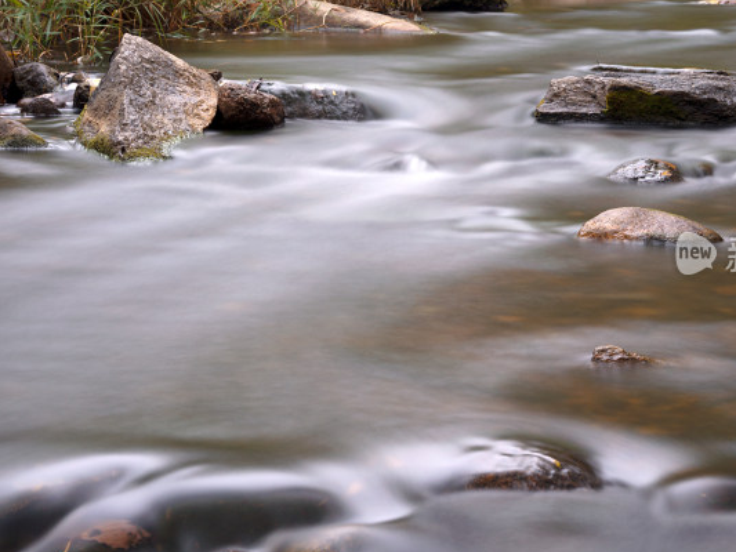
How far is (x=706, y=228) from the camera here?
12.5 ft

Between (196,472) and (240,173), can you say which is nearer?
(196,472)

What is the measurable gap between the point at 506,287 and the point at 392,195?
149cm

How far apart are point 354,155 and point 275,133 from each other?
61 cm

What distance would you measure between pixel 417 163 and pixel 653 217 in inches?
68.7

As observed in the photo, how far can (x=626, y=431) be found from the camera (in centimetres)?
235

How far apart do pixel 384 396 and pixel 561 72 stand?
515 centimetres

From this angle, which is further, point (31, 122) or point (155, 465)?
point (31, 122)

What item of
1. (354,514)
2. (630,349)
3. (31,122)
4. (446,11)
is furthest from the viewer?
(446,11)

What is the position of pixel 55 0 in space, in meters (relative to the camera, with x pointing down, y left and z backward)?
(-1.87, 2.12, -7.18)

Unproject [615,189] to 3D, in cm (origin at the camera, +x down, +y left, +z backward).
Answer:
(-39, -112, -466)

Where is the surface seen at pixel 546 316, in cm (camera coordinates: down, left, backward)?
(12, -54, -313)

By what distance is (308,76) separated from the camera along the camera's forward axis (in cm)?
689

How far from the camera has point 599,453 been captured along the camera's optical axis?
2.27 metres

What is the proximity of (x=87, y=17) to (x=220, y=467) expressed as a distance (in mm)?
5999

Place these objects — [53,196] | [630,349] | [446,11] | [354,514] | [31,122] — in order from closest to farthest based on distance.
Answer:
[354,514] < [630,349] < [53,196] < [31,122] < [446,11]

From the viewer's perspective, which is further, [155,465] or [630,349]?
[630,349]

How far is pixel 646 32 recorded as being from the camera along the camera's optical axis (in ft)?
30.2

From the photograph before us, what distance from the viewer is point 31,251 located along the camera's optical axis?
3.96 meters

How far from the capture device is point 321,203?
469 centimetres

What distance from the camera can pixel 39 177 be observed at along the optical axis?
4.99m

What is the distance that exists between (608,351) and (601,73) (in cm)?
374

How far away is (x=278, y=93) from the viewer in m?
6.16
